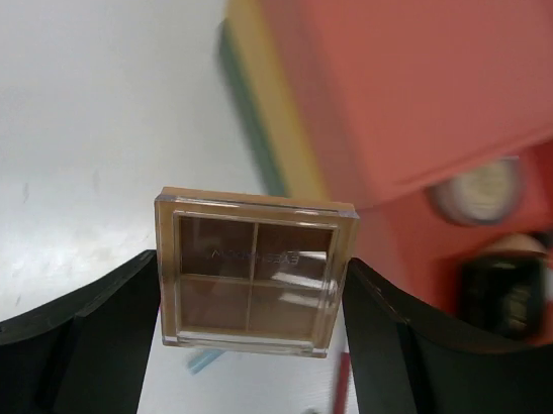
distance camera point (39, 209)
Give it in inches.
14.4 inches
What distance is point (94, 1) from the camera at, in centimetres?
39.8 centimetres
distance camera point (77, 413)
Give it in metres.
0.079 metres
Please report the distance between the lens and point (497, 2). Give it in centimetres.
24.6 centimetres
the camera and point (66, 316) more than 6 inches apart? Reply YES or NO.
NO
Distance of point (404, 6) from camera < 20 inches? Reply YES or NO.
YES
